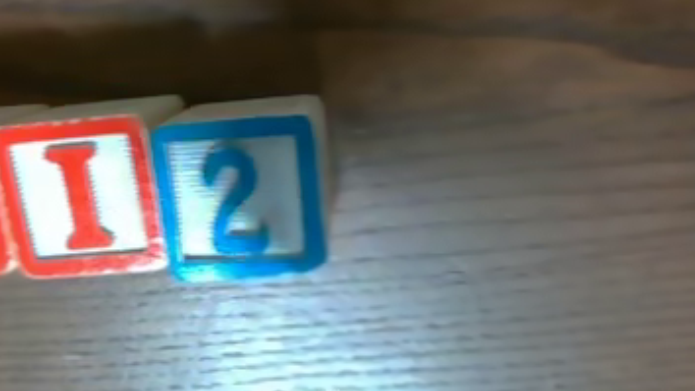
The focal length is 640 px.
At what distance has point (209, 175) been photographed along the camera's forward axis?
0.372 feet

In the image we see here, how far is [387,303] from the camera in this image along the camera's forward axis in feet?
0.499

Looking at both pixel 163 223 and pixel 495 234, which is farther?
pixel 495 234

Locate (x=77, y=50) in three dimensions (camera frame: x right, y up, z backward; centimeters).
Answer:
(-5.9, 3.2, -13.7)

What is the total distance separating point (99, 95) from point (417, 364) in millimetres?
98

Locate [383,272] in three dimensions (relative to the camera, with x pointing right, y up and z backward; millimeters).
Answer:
(8, -18, -150)

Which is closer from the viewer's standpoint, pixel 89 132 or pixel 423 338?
pixel 89 132

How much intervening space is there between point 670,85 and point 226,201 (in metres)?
0.096

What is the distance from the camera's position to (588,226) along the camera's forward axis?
147mm

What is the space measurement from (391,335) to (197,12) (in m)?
0.086

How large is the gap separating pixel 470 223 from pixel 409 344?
0.033 m

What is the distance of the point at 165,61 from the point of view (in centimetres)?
13.8

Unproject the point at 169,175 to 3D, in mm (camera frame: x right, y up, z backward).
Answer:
(-32, 3, -113)

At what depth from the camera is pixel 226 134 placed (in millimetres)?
112

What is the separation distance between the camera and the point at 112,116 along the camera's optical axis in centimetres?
11.1

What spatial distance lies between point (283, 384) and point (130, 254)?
0.196ft

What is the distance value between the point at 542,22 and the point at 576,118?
2.2 cm

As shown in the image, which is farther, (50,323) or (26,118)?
(50,323)

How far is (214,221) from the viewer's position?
0.379 ft

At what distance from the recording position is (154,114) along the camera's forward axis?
119 millimetres

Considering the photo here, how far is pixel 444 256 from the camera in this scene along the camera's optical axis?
0.489 ft
